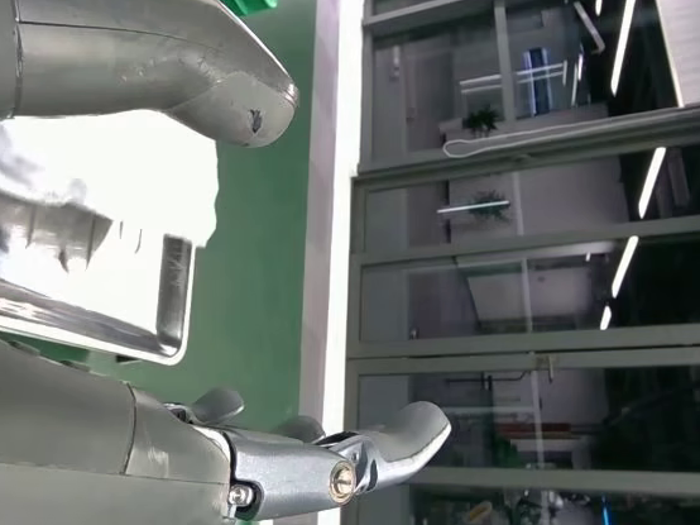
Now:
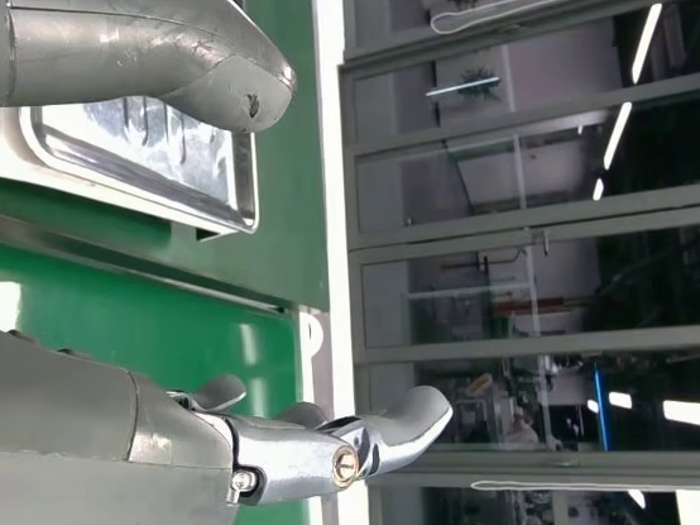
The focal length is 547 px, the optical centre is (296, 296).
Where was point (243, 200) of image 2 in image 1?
[168, 323]
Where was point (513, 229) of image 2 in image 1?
[518, 352]
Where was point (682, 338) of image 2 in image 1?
[697, 486]
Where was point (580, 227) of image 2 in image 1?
[587, 356]
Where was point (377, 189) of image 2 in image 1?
[381, 298]
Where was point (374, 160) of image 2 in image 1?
[381, 270]
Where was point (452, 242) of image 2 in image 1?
[455, 359]
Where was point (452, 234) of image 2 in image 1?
[455, 351]
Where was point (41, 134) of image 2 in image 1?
out of view
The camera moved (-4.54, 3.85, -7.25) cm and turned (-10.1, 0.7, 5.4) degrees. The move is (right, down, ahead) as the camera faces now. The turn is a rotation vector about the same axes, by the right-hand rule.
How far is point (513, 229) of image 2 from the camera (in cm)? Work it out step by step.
Same point in image 1: (518, 352)
Lens distortion: small
Corrected for the turn = (518, 352) rotated by (10.1, -0.7, -5.4) degrees = (510, 235)
Parallax in y = 235 − 229 = 6 px, too small to triangulate
Depth ≈ 299.1 cm
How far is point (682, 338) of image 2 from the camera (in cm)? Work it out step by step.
Same point in image 1: (697, 486)
Lens distortion: small
Corrected for the turn = (697, 486) rotated by (10.1, -0.7, -5.4) degrees = (683, 346)
Parallax in y = 346 − 338 = 8 px, too small to triangulate
Depth ≈ 257.7 cm
